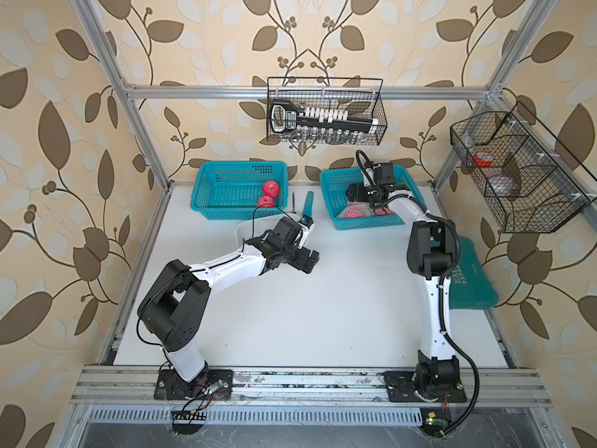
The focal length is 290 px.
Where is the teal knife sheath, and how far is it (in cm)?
(309, 202), 117.2 cm
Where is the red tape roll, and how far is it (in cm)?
(484, 159), 82.3 cm
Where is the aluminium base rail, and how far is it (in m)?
(514, 386), 0.764 m
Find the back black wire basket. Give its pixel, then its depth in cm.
(316, 111), 82.8 cm
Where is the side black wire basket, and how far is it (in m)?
(530, 184), 0.749 m
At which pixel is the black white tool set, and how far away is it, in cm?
(286, 116), 85.1 cm
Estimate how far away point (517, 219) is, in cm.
65.8
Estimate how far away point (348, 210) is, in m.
1.04
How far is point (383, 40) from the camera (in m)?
0.83
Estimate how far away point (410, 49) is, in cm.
84.9
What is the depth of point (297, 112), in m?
0.83
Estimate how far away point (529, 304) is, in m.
0.81
